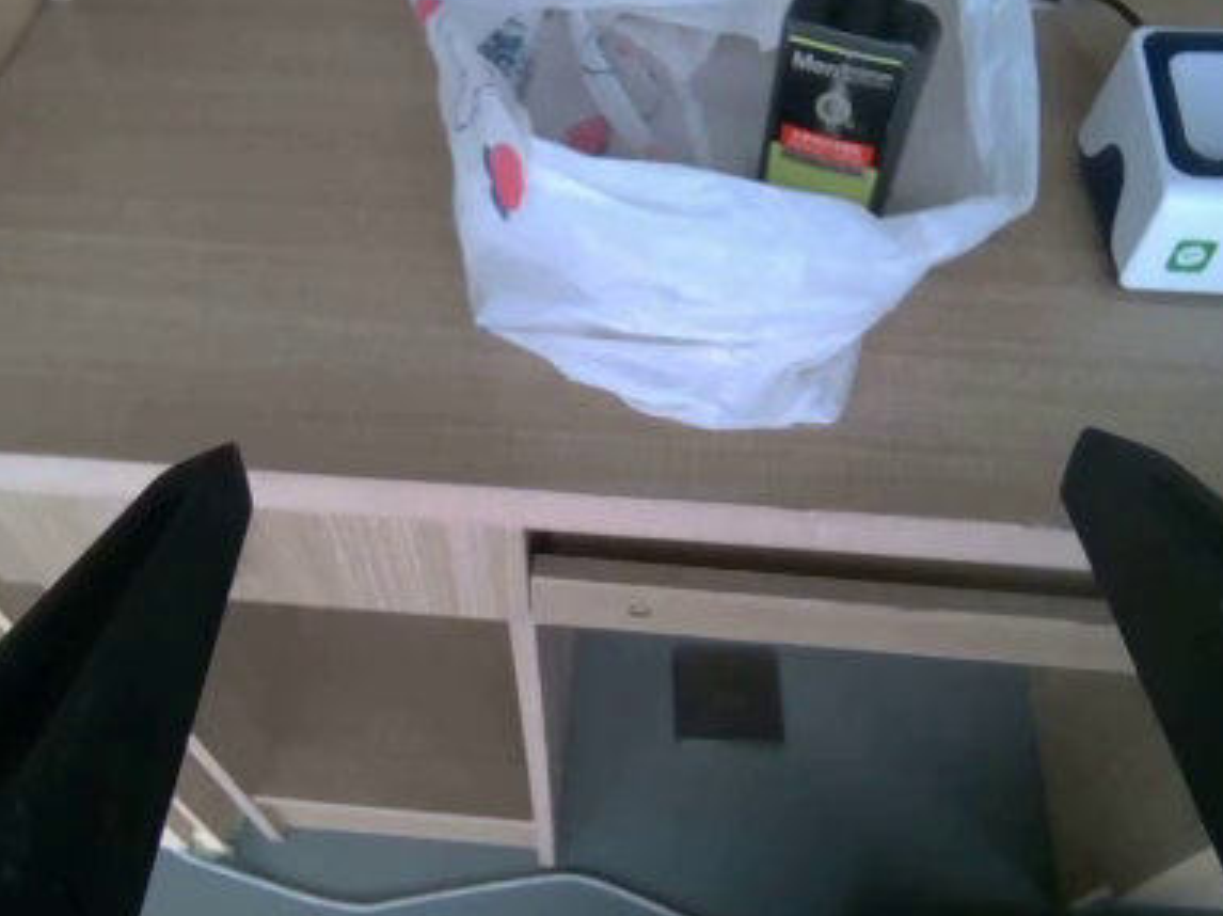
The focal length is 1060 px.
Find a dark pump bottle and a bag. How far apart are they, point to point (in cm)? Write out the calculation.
Dark pump bottle: at (856, 30), depth ≈ 41.9 cm
Bag: at (693, 280), depth ≈ 38.8 cm
Offset in the image plane ≈ 12.8 cm
Depth offset = 41.9 − 38.8 = 3.1 cm
Distance = √(offset in the image plane² + depth offset²) = √(12.8² + 3.1²) = 13.2 cm
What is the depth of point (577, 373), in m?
0.43
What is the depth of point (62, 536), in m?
0.51
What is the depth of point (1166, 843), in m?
0.81
